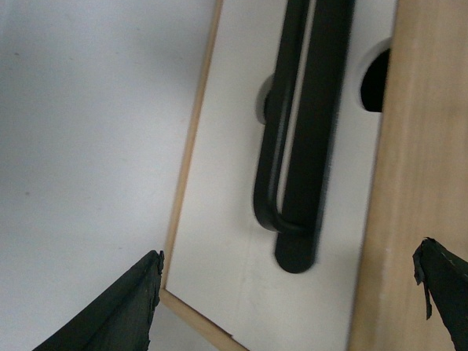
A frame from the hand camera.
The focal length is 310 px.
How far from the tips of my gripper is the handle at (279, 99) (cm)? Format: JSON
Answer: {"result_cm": 9.4}
